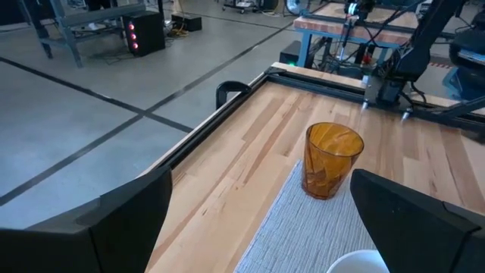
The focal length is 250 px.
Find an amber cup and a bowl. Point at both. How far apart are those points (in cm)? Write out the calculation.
Amber cup: at (334, 145), depth ~ 44.2 cm
Bowl: at (361, 261), depth ~ 29.6 cm
Difference in the image plane ~ 13.9 cm
Depth difference = 44.2 - 29.6 = 14.6 cm
Distance = sqrt(difference in the image plane**2 + depth difference**2) = sqrt(13.9**2 + 14.6**2) = 20.2 cm
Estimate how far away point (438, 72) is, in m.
3.052
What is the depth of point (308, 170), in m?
0.419
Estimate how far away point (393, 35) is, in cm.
149.6
